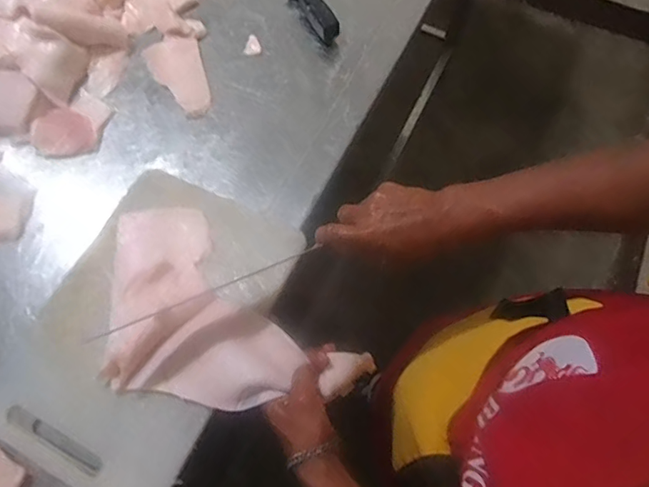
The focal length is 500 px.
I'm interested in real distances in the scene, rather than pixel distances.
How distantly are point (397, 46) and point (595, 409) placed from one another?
57.3 centimetres

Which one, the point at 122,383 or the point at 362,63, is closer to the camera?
the point at 122,383

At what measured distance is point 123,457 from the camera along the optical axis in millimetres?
509

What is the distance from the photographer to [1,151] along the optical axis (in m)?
0.66

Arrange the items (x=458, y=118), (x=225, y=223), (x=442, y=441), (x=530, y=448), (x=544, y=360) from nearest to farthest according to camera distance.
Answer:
(x=530, y=448) < (x=544, y=360) < (x=442, y=441) < (x=225, y=223) < (x=458, y=118)

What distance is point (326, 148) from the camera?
2.177ft

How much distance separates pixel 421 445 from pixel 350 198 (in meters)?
0.95

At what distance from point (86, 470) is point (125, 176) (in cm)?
35.3

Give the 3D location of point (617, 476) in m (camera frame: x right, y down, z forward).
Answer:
(0.146, 0.117, 0.251)

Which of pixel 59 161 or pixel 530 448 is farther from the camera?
pixel 59 161

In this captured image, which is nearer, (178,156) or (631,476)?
(631,476)

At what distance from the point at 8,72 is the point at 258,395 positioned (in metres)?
0.53

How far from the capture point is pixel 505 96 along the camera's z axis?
1594 millimetres

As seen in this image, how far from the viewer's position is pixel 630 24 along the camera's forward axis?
167.0 cm

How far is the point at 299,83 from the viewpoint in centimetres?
71.6

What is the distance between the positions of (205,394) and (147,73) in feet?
1.52

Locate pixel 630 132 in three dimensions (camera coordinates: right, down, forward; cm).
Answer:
(103.2, -37.5, 169.8)

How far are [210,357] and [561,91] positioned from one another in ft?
5.12

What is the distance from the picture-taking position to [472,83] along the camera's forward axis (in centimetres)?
157.2

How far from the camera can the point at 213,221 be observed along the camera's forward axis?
23.83 inches

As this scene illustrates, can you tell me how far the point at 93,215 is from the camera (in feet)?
2.11

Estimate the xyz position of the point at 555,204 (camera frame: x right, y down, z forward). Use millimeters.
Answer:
(204, -34, 445)

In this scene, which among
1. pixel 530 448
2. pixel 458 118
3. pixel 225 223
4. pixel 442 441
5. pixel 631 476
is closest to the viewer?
pixel 631 476
